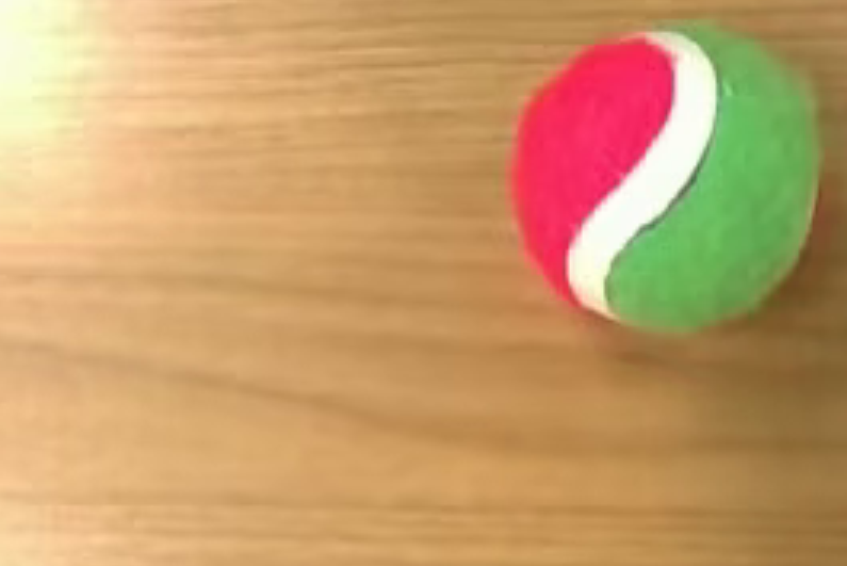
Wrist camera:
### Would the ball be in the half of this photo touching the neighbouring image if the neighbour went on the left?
No.

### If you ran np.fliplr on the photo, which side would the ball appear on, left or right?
Left.

